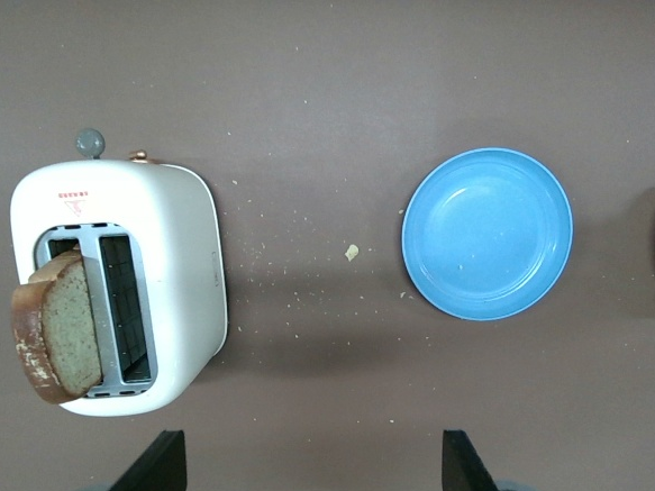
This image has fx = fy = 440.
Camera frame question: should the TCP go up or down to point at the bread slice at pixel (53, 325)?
Up.
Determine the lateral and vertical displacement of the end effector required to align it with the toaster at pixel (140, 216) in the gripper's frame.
Left: 6.0 inches / up: 3.6 inches.
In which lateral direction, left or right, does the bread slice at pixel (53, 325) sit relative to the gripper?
Left.
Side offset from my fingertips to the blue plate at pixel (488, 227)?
Right: 7.1 inches.
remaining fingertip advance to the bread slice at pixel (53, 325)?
5.8 inches.
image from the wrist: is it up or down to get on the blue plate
Up.
